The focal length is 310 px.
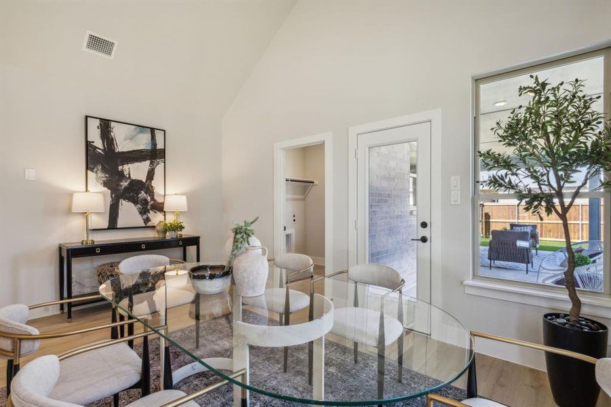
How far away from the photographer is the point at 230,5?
3.90 m

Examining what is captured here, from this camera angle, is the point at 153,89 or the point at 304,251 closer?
the point at 153,89

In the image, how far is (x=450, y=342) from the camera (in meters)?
1.68

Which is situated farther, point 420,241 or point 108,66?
point 108,66

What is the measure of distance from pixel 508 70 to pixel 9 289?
215 inches

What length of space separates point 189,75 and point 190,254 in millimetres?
2694

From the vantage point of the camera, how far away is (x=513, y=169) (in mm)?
2363

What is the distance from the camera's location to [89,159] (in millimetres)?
4000

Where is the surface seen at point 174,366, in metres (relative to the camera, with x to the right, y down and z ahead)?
(-1.03, 1.29, 2.48)

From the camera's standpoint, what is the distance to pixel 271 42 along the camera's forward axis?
4.46 m

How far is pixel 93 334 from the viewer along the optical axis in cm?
314

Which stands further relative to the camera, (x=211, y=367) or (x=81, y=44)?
(x=81, y=44)

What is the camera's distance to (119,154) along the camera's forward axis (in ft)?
13.9

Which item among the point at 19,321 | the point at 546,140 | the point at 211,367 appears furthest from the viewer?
the point at 546,140

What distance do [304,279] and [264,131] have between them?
8.52 feet

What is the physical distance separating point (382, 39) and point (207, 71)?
256cm

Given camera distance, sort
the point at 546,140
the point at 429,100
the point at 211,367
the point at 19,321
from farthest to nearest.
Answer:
the point at 429,100, the point at 546,140, the point at 19,321, the point at 211,367

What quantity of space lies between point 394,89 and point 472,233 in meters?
1.60

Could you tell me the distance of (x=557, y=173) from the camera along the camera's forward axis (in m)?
2.11

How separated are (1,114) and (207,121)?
2477 mm

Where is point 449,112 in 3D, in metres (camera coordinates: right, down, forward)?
(1.31, -0.83, 2.85)

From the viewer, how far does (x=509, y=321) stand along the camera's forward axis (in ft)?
8.40

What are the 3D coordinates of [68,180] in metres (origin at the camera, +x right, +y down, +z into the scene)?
(-2.92, -0.29, 3.86)
